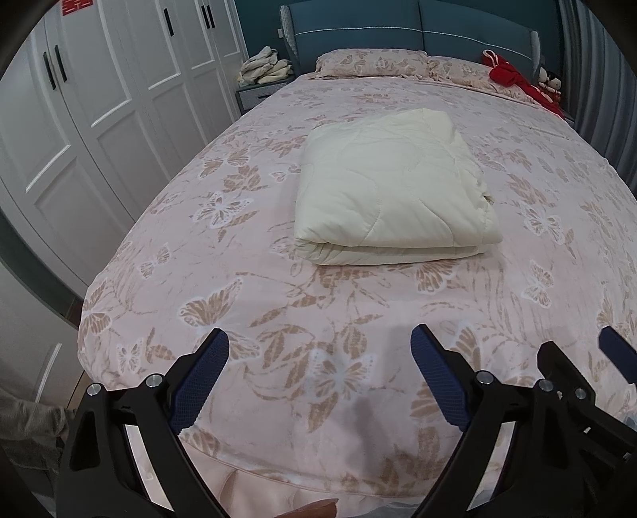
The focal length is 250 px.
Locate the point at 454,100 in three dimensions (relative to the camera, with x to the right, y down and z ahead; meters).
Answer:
(0.573, -0.664, 0.753)

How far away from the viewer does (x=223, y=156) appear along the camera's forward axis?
58.4 centimetres

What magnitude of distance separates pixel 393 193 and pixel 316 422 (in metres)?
0.248

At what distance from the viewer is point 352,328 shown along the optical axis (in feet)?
0.849

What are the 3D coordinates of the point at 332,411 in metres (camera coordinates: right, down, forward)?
(0.014, 0.147, 0.202)

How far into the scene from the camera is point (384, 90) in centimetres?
85.9

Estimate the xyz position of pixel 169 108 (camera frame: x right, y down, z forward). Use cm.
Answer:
(-84.3, -84.7, 100.1)

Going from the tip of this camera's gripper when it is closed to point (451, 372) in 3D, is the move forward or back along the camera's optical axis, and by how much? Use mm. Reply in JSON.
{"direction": "back", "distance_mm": 59}

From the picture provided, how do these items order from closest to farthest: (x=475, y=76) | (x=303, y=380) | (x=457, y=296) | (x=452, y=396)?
(x=452, y=396) < (x=303, y=380) < (x=457, y=296) < (x=475, y=76)

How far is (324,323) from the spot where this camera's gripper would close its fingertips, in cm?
14.1

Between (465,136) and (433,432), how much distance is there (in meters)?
0.682

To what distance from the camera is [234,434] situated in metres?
0.193

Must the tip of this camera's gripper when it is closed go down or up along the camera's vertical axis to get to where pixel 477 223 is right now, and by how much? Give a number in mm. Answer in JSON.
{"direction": "up", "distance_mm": 73}

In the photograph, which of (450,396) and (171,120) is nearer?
(450,396)

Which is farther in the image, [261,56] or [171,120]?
[261,56]

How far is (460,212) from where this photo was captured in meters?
0.230

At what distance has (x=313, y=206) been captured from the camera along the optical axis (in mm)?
271

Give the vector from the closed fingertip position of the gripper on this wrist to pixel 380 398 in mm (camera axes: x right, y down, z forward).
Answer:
(61, 101, 74)

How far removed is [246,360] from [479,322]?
27.0cm

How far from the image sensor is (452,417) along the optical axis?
62 millimetres

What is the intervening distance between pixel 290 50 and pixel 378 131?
169.9 cm

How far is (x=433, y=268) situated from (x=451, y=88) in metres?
1.222

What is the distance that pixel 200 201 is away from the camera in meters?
0.463

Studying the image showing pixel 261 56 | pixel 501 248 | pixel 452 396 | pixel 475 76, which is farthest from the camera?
pixel 261 56

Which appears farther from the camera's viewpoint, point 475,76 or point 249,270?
point 475,76

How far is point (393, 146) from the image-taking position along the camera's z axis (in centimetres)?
28.9

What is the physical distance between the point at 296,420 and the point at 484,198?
12.33 inches
